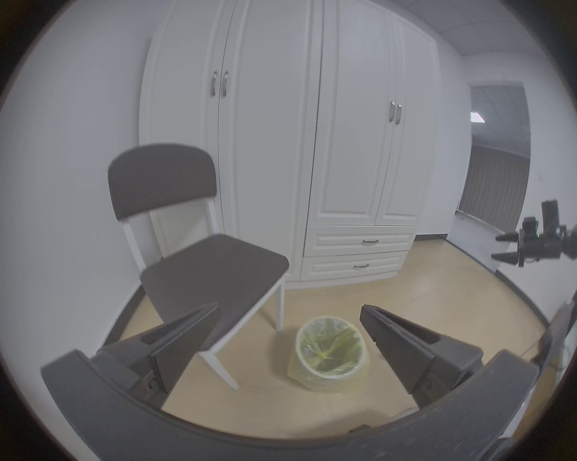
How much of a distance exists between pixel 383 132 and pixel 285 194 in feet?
1.87

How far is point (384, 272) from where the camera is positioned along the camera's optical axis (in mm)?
1011

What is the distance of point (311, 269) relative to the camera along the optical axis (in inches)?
35.06

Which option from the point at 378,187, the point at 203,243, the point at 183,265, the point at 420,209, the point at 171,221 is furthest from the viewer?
the point at 420,209

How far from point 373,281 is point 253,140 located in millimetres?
1169

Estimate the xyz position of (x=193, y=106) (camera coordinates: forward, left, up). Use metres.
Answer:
(0.460, 0.382, 0.504)

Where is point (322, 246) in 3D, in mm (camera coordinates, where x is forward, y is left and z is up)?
(824, -183, -80)

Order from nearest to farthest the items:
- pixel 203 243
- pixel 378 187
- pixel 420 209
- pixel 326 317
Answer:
1. pixel 326 317
2. pixel 203 243
3. pixel 378 187
4. pixel 420 209

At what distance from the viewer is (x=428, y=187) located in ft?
2.46

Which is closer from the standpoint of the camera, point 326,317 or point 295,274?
point 326,317

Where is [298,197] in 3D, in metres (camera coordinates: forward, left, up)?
(0.694, -0.048, 0.154)

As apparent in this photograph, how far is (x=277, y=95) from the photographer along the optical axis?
1.616 feet

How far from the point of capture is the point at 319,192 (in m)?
0.70

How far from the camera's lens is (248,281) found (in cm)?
40.1

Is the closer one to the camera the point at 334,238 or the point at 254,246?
the point at 254,246

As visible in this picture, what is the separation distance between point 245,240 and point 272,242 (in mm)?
130

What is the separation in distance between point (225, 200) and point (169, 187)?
0.26 m

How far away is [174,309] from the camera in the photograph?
284 millimetres

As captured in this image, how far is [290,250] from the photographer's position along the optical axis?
813 millimetres

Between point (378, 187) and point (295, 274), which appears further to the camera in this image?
point (295, 274)

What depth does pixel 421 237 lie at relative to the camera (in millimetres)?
1675

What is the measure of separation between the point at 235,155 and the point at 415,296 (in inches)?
54.68

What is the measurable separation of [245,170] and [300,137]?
26.9cm
